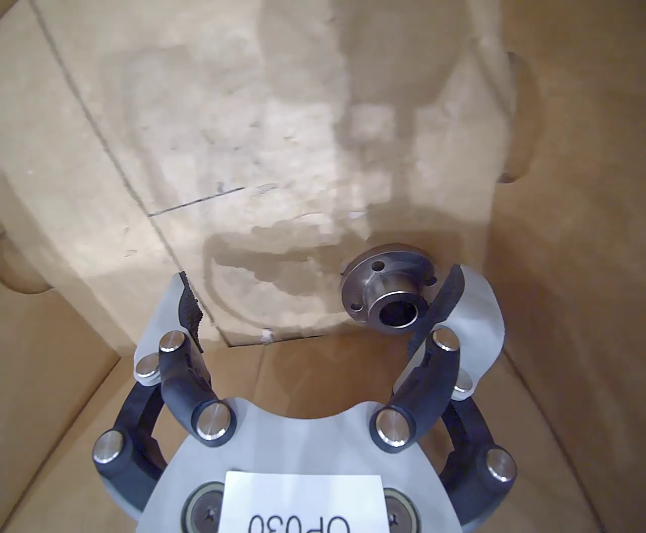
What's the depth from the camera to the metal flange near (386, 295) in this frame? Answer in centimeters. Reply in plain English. From the lens, the metal flange near (386, 295) is about 11.8 cm away.
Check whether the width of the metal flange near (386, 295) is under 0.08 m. Yep
